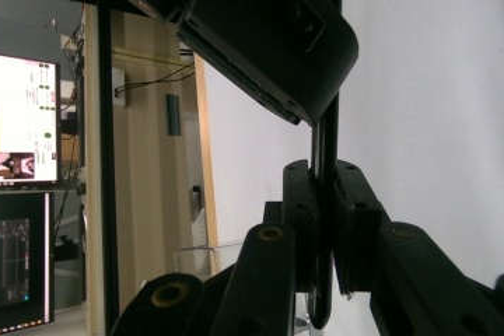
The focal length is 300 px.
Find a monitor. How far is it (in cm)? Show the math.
Location: (25, 79)
Edge pixels: (25, 59), (25, 185)
Span in the image = 185 - 59 = 126 px
Actual span ≈ 61.8 cm
Depth = focal length × actual span / span in the image = 300 × 61.8 / 126 = 147.1 cm
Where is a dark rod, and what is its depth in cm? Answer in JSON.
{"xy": [105, 87], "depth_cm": 103.3}
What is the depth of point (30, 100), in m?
1.480
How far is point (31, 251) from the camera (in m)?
1.496
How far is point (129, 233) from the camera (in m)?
1.294
